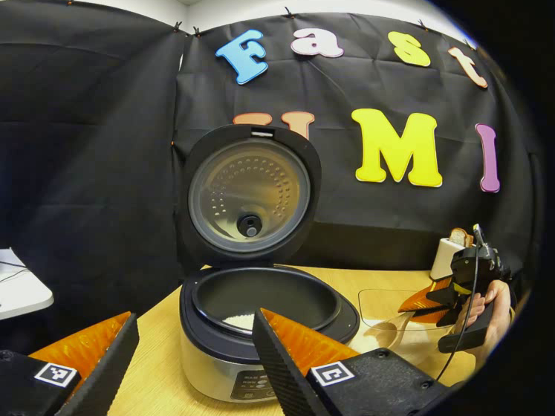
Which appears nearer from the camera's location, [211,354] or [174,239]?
[211,354]

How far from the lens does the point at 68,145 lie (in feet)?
1.705

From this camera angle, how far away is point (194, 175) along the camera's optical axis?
31.3 centimetres

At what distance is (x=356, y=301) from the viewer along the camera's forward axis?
554 mm

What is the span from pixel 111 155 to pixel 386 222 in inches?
39.85

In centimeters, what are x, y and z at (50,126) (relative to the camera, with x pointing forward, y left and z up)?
(44.1, 68.0, 32.2)

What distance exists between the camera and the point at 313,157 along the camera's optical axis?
34.7 cm

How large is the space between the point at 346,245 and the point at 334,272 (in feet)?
0.373

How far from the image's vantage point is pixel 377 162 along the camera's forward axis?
746mm

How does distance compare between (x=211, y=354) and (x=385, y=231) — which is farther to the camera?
(x=385, y=231)

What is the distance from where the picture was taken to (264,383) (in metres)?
0.179

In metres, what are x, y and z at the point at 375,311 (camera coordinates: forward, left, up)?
(0.496, -0.263, -0.272)

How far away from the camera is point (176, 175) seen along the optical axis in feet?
2.958

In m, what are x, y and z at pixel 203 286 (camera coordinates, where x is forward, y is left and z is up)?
(0.291, 0.094, -0.122)

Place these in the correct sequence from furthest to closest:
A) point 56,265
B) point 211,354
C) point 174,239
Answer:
point 174,239 → point 56,265 → point 211,354

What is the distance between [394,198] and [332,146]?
0.962 feet

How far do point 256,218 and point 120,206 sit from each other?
63.3 cm

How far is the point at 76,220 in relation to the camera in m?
0.573

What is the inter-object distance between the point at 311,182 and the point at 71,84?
840mm

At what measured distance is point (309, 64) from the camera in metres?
0.787

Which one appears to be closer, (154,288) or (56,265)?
(56,265)

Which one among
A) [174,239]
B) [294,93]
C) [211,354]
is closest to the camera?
[211,354]

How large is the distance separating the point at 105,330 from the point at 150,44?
1.216 m
